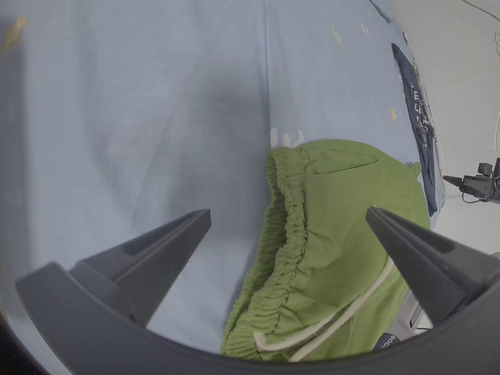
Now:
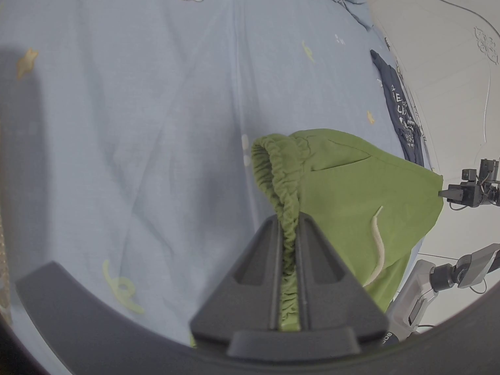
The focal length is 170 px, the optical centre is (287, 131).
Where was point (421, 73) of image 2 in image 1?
[438, 72]
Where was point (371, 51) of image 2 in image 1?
[393, 45]
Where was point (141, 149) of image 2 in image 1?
[143, 142]
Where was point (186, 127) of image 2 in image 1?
[204, 114]
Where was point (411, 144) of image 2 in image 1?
[425, 144]
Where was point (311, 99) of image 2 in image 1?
[341, 90]
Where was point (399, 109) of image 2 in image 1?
[416, 107]
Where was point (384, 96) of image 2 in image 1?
[404, 93]
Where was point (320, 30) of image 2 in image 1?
[347, 16]
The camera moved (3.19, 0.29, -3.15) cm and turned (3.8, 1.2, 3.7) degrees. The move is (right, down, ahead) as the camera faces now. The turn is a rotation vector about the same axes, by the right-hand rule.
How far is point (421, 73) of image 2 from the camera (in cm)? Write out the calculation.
In image 1: (438, 72)
Lens distortion: too large to triangulate
Estimated depth ≈ 80.2 cm
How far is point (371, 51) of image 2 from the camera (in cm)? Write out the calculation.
In image 1: (393, 45)
Lens distortion: too large to triangulate
Estimated depth ≈ 60.4 cm
